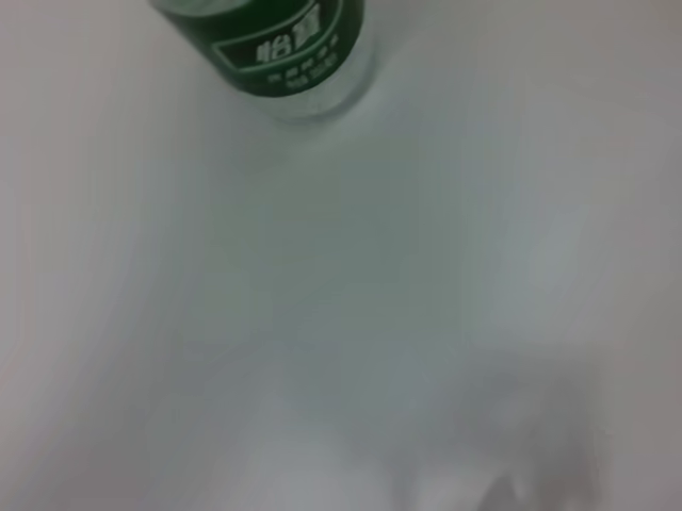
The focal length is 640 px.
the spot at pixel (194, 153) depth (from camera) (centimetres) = 25.5
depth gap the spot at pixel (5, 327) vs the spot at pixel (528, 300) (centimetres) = 4.6
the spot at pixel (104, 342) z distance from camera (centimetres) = 25.1
